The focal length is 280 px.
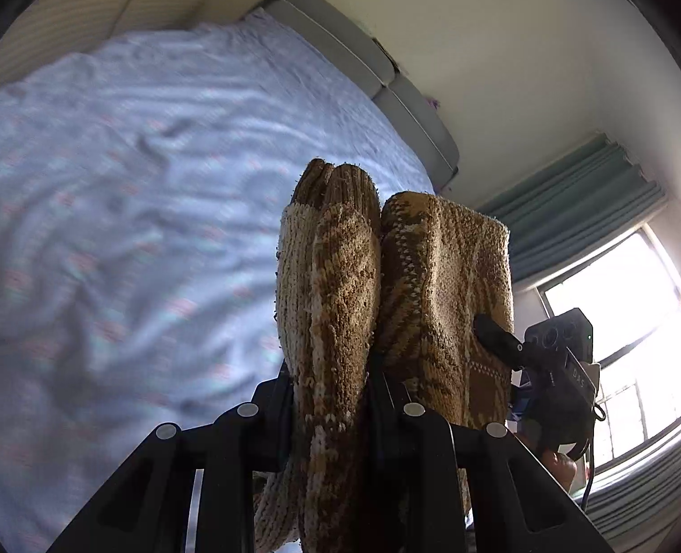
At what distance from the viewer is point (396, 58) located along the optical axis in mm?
1472

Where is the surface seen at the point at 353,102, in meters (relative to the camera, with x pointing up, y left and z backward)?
(0.832, -0.070, -1.120)

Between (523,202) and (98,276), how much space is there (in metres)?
2.73

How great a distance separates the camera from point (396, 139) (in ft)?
4.56

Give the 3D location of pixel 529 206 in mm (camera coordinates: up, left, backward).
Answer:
(640, -1679, -1969)

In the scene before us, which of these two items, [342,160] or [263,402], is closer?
[263,402]

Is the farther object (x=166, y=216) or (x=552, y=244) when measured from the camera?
(x=552, y=244)

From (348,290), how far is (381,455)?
0.184ft

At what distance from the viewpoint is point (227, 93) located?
0.40m

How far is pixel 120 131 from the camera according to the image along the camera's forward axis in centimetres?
20.8

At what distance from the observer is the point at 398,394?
0.284 ft

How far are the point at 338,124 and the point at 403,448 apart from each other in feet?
3.14

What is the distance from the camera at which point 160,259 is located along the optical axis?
0.21 m

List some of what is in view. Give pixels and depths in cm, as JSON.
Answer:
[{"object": "blue flowered sheet", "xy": [132, 208], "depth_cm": 20.0}, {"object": "grey headboard", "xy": [370, 69], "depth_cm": 135.2}]

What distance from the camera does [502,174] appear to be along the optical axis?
213.9 cm

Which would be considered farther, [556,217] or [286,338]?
[556,217]

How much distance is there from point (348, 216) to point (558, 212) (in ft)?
8.52

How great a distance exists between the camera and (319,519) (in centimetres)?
5.9
